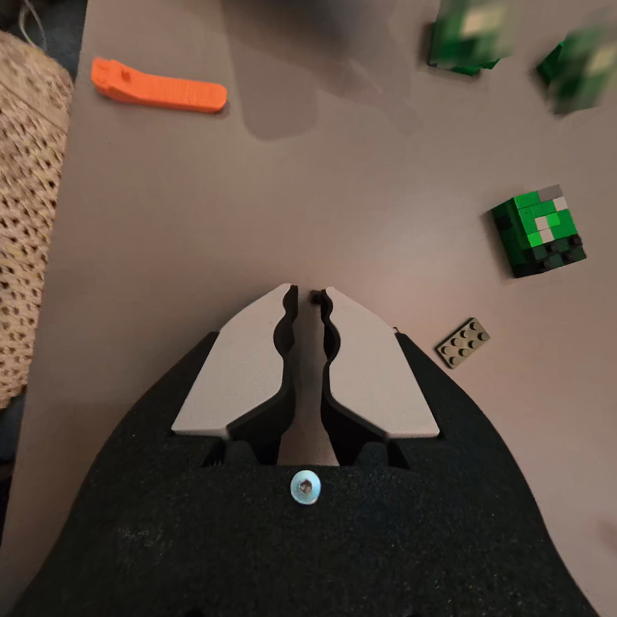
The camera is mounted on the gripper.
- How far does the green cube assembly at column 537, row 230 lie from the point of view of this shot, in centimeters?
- 15 cm.
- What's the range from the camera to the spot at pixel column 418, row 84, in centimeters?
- Approximately 17 cm.
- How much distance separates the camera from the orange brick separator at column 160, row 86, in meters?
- Its depth is about 0.15 m.
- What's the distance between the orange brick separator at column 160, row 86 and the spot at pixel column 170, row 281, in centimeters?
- Close to 12 cm.
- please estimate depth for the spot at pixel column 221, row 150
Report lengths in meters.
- 0.16 m or so.
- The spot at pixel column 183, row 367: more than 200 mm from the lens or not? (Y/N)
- N
